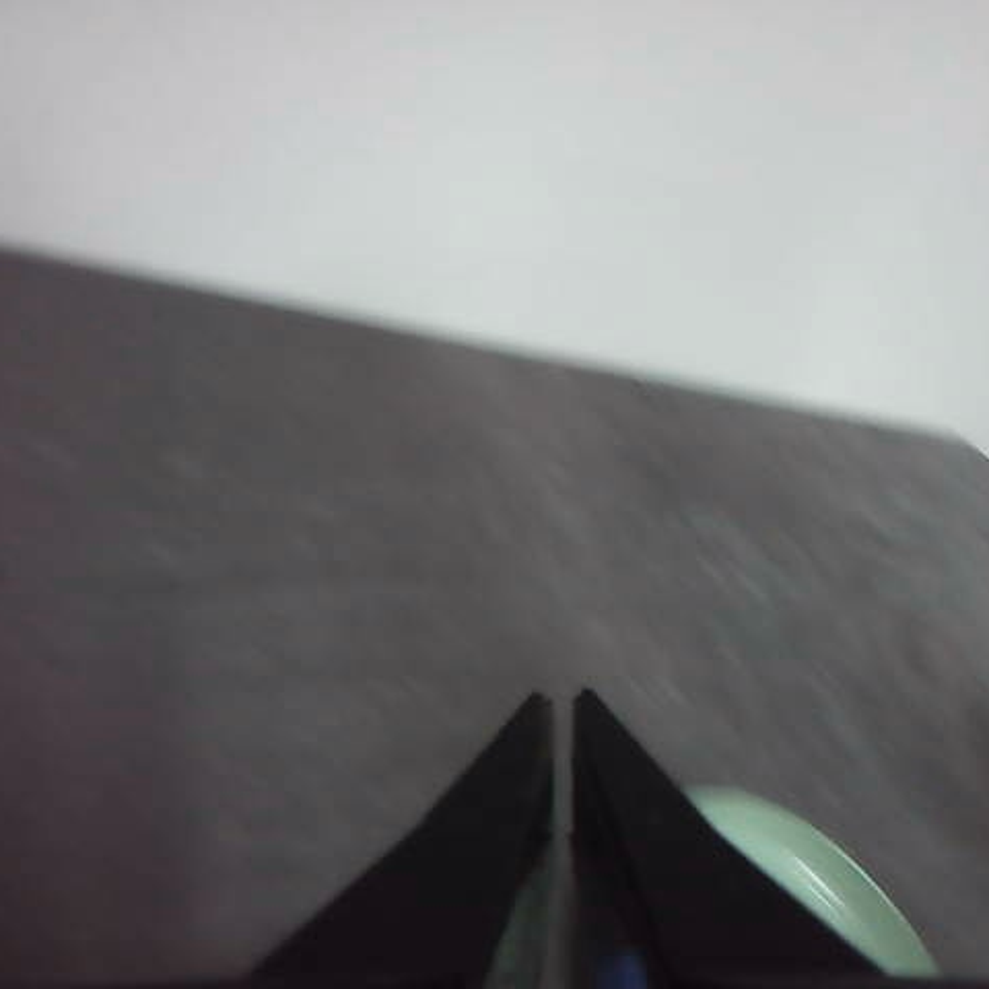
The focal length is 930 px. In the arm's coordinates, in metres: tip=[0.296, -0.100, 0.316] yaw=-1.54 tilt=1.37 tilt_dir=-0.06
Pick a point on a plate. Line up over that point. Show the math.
Plate: pixel (816, 884)
Spot straight below the gripper: below the picture
Offset right in the picture ≈ 0.267 m
Offset up in the picture ≈ 0.223 m
Picture right, in the arm's axes = (cos(yaw), sin(yaw)) = (cos(-1.54), sin(-1.54)) = (0.031, -1.000)
Picture up, in the arm's axes = (-sin(yaw), cos(yaw)) = (1.000, 0.031)
Move = offset right · picture right + offset up · picture up = 0.267 · (0.031, -1.000) + 0.223 · (1.000, 0.031) = (0.231, -0.260) m
New position = tip + move = (0.296, -0.100) + (0.231, -0.260) = (0.527, -0.360) m
Distance to move = √(0.231² + (-0.260)²) = 0.348 m
Already lined up (within 0.02 m)? 0.348 ≥ 0.02, so no
